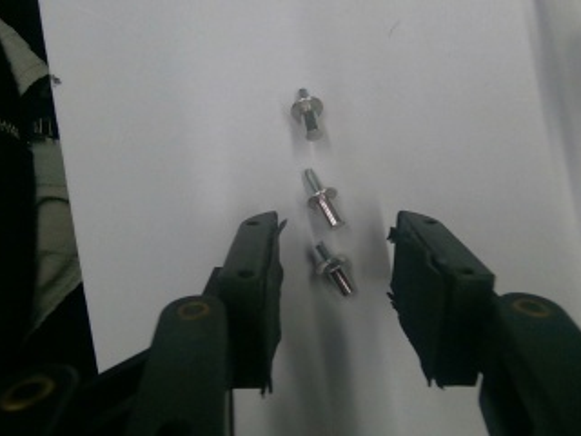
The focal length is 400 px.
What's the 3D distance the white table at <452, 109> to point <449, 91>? about 0.5 centimeters
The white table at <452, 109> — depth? about 11.4 centimeters
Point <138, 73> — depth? about 11.8 centimeters
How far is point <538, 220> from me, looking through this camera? about 11.3 centimeters
